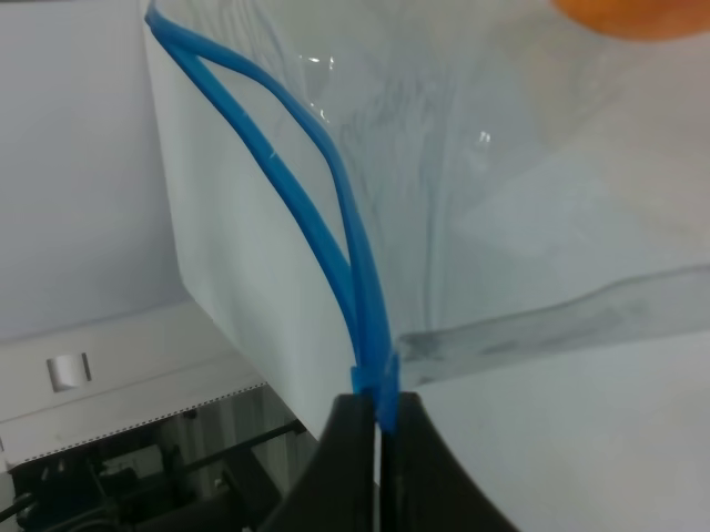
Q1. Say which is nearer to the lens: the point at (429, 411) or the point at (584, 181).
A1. the point at (584, 181)

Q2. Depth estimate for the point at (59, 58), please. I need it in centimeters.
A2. 69.9 centimeters

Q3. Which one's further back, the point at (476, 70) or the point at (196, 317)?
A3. the point at (196, 317)

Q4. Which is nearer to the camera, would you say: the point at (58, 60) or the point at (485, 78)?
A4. the point at (485, 78)

